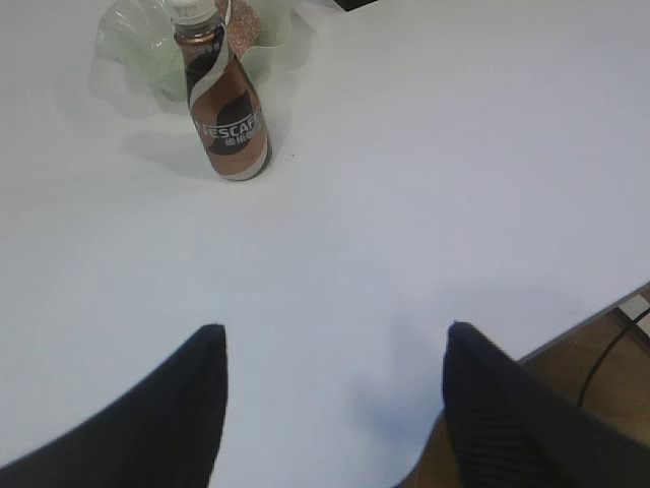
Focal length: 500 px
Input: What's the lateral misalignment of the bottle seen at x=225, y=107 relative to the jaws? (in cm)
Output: left by 8.2
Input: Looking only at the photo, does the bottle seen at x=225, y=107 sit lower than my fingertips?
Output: no
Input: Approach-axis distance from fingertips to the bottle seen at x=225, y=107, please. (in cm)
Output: 29.3
